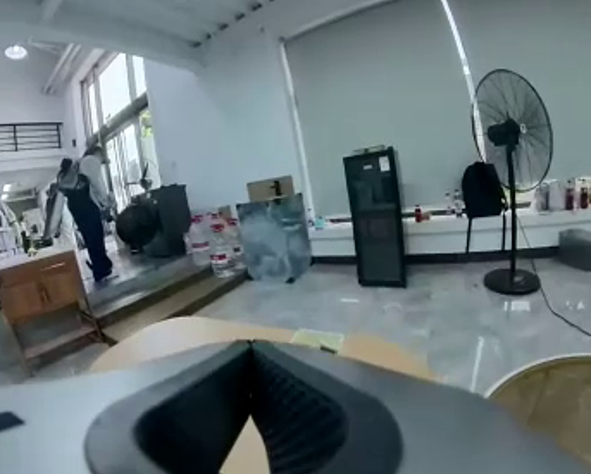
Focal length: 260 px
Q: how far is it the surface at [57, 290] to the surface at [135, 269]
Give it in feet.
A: 4.1 feet.
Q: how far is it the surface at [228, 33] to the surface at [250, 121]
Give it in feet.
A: 3.8 feet.
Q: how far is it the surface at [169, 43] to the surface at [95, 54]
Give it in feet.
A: 13.1 feet.
